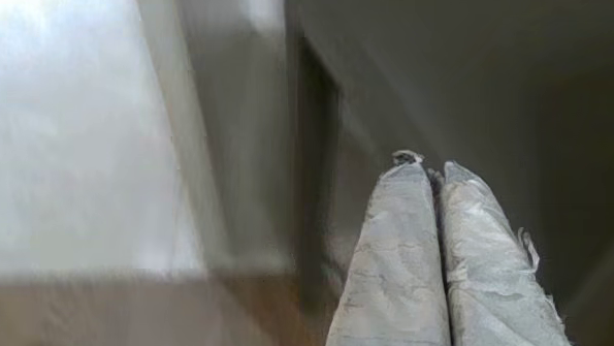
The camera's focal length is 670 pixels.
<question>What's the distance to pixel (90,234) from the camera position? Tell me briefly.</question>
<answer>Looking through the camera, pixel (90,234) is about 42.1 inches away.</answer>
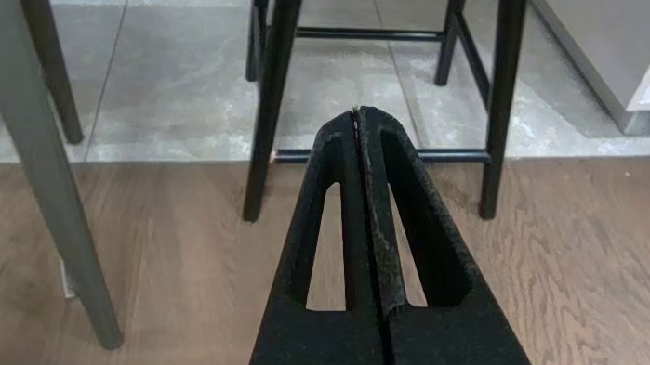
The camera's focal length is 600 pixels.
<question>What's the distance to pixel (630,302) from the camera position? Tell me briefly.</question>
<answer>Looking through the camera, pixel (630,302) is about 36.2 inches away.</answer>
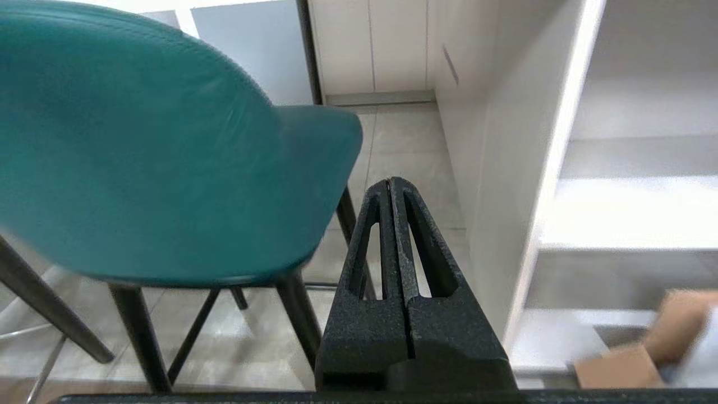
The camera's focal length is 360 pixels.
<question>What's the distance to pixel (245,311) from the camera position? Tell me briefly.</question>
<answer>Looking through the camera, pixel (245,311) is about 42.0 inches away.</answer>
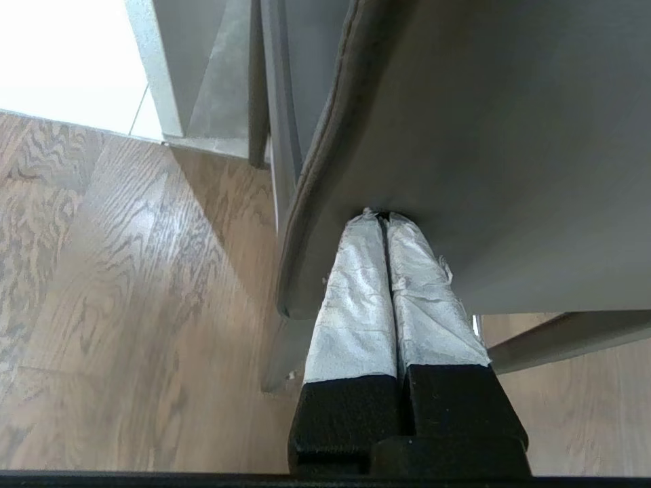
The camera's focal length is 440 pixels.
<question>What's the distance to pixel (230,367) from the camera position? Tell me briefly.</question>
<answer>Looking through the camera, pixel (230,367) is about 29.1 inches away.</answer>
